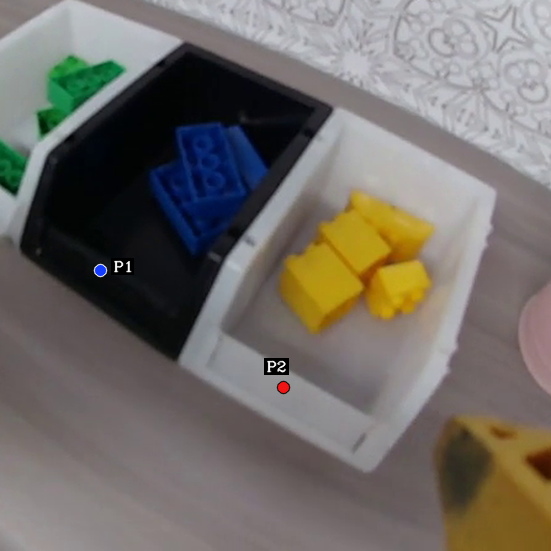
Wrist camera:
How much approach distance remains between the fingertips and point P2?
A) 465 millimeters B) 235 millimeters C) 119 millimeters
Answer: C)
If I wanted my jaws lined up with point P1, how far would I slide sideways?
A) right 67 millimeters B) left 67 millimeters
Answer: B)
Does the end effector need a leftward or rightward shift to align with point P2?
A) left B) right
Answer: B)
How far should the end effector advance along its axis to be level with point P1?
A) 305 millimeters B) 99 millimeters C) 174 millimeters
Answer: C)
